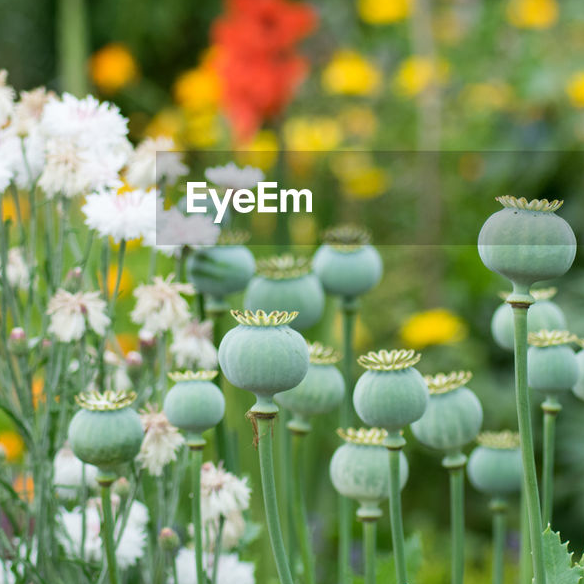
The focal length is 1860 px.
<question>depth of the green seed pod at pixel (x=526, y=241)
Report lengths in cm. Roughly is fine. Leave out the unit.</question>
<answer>71</answer>
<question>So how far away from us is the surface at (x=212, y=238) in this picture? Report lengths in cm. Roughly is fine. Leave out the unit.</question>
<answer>87</answer>
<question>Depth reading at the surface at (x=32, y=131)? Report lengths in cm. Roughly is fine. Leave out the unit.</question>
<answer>90</answer>
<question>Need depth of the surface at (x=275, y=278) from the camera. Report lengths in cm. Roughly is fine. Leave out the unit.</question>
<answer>87</answer>
